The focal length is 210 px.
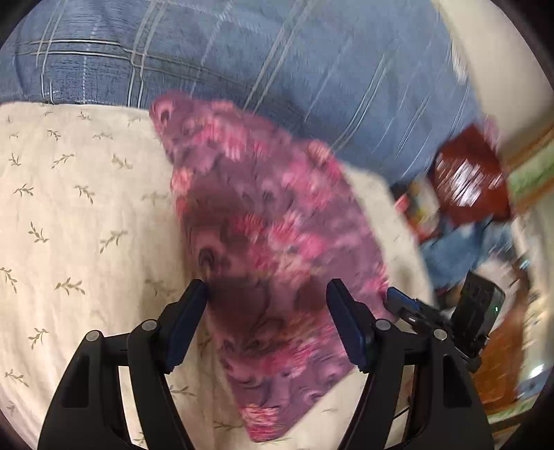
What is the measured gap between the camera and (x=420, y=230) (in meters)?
0.423

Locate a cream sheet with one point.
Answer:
(69, 215)

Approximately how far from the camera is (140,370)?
0.148 ft

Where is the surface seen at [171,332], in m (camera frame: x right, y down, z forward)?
(-0.037, 0.039, 0.068)

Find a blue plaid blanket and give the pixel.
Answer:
[277, 59]

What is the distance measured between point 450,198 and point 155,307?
2.024ft

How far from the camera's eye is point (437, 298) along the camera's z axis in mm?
387

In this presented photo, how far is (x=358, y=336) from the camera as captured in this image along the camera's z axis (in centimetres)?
7.1

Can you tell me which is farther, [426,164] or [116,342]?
[426,164]

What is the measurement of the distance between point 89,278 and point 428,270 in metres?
0.595

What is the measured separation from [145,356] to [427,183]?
59.3 centimetres

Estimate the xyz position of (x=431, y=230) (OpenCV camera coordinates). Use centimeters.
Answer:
(39.4, 0.2, 41.2)

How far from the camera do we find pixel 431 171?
0.412 m

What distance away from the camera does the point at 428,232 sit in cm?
41.5

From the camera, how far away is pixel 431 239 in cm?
40.7

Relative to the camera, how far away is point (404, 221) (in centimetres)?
44.0
